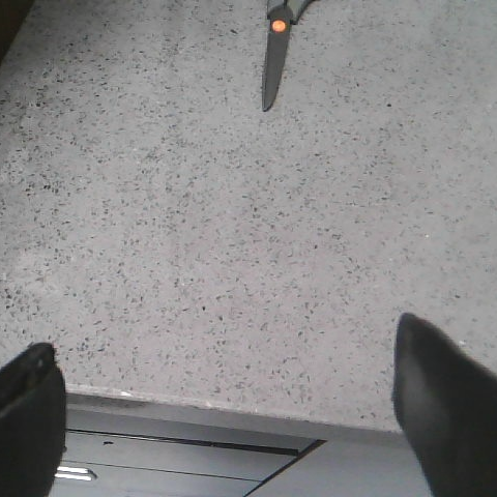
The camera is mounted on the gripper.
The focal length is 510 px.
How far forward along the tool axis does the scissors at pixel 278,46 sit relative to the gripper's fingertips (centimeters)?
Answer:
29.9 centimetres
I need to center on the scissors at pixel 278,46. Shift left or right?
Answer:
right
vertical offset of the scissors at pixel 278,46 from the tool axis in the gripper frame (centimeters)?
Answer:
up 7.0 centimetres
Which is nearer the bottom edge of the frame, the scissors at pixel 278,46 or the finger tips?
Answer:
the finger tips
